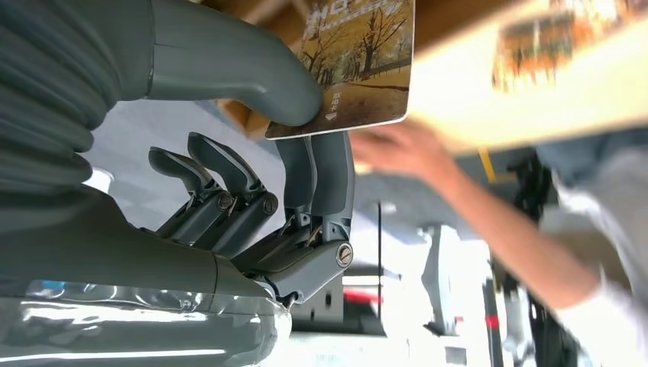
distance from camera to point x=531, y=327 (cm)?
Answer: 124 centimetres
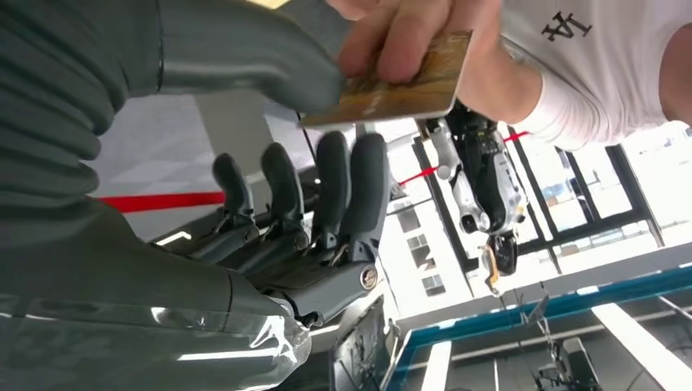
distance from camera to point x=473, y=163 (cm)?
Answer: 152 centimetres
